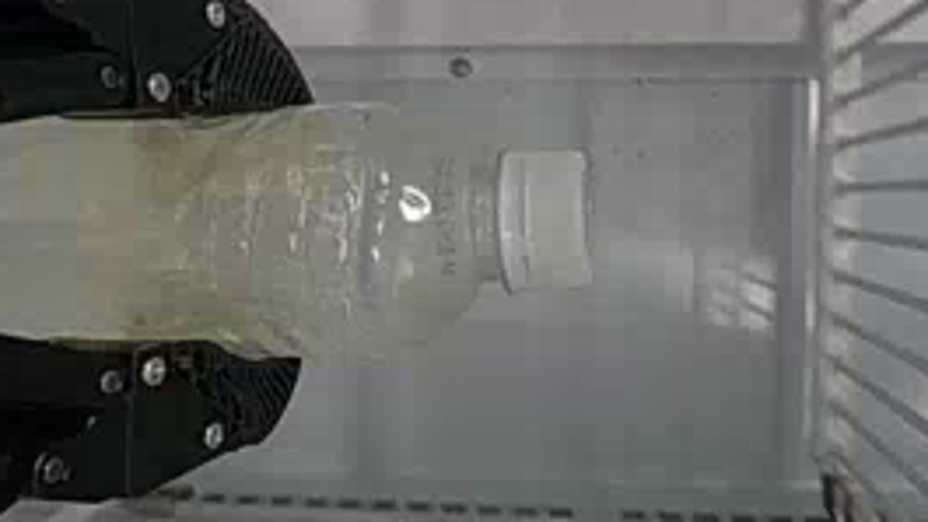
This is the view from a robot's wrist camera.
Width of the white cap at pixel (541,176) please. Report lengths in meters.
About 0.018 meters
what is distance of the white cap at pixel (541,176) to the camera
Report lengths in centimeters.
About 15.7 centimeters
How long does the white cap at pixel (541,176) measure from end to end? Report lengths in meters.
About 0.028 meters
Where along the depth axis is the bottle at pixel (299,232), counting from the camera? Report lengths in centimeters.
About 14.5 centimeters
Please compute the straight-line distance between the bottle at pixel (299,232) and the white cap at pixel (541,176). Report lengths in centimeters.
About 4.9 centimeters
